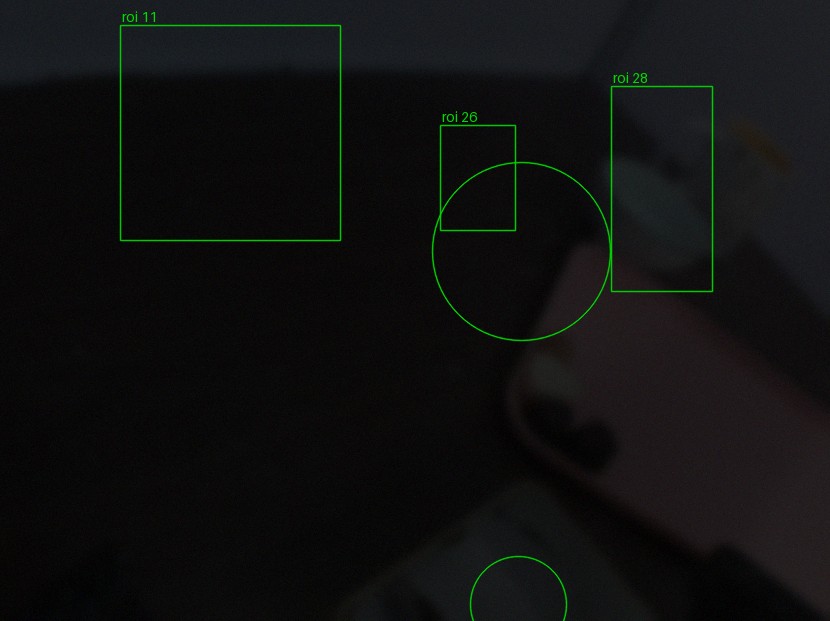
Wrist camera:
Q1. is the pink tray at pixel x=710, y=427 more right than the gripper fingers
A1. yep

